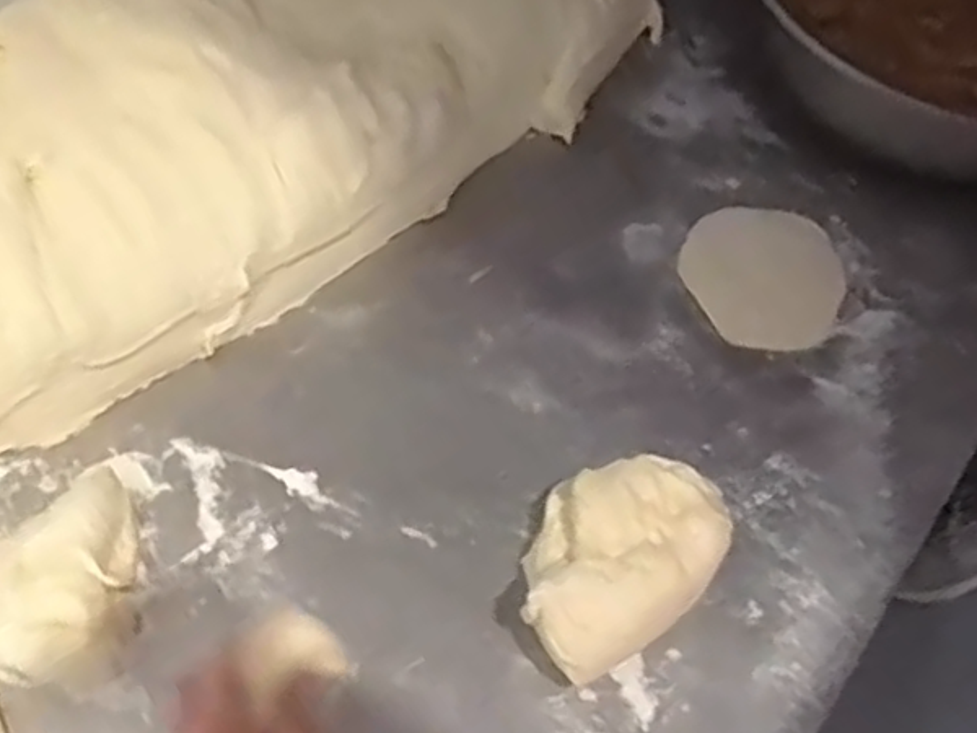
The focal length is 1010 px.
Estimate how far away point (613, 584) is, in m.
0.579
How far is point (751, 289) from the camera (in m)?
0.757
